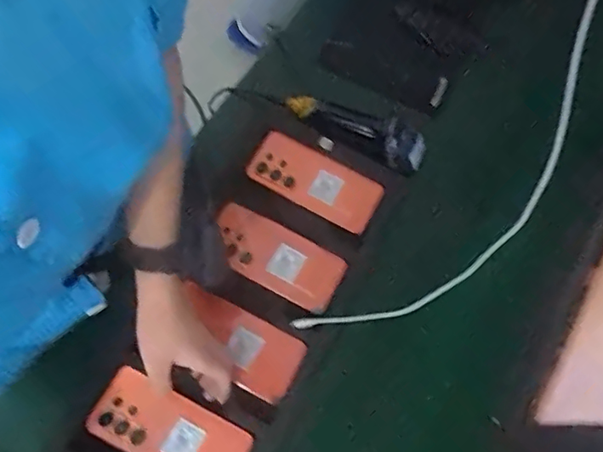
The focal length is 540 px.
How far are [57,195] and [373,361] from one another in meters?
0.376

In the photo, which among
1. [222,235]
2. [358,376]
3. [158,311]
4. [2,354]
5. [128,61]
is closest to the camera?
[128,61]

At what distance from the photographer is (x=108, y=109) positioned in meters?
0.319

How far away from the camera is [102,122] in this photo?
323 mm

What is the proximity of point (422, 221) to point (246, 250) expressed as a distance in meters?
0.223

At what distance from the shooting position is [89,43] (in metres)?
0.283

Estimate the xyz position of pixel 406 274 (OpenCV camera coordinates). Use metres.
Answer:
(0.128, 0.060, 0.649)

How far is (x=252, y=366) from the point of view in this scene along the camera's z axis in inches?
24.61

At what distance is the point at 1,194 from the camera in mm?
307

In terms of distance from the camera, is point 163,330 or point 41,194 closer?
point 41,194

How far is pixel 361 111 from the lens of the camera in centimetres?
71.1

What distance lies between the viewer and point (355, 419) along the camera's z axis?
0.585 metres

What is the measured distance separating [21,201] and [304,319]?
35.3cm

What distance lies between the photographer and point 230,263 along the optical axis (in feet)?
2.158

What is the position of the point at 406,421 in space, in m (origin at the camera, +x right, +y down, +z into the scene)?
(0.111, 0.208, 0.566)

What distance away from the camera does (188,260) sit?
65.0 centimetres

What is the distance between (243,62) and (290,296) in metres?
1.015

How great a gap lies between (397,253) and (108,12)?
46.3 cm

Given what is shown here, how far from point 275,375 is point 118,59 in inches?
16.45

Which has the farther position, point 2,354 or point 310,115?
point 310,115

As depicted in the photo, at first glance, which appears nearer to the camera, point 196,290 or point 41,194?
point 41,194

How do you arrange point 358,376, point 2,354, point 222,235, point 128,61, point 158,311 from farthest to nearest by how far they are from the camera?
point 222,235 → point 358,376 → point 158,311 → point 2,354 → point 128,61

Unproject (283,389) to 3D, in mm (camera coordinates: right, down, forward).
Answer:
(-20, 186, 615)
